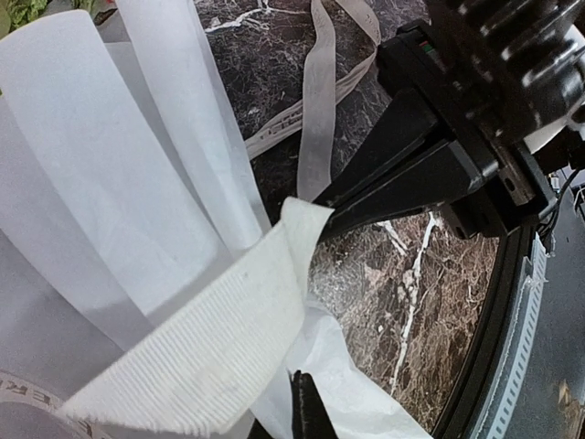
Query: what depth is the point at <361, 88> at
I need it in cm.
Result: 25.2
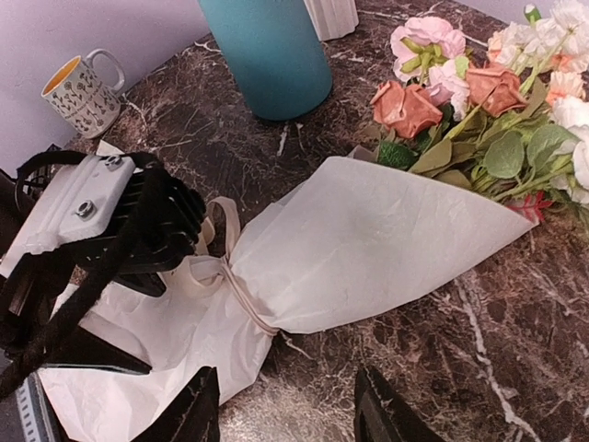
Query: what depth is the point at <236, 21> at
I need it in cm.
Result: 21.9
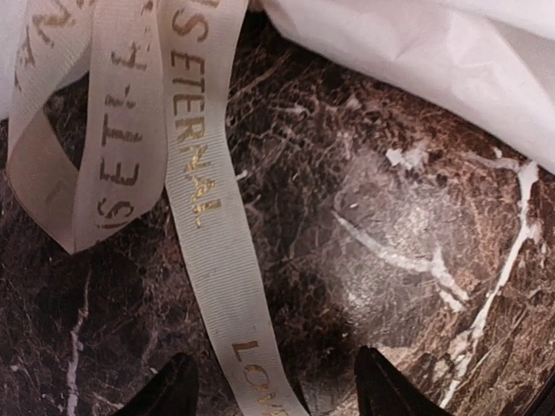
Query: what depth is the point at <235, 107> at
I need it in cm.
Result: 10.1
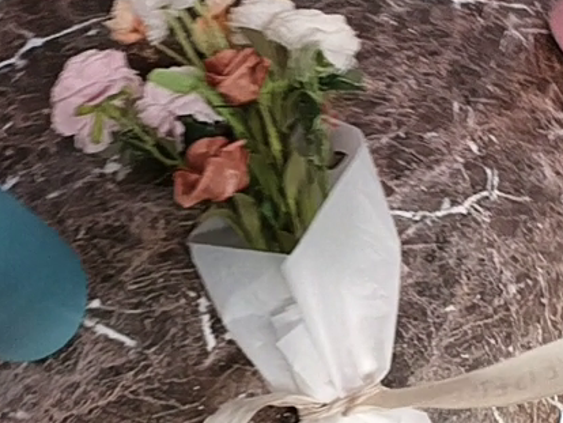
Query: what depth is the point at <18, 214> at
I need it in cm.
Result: 19.9
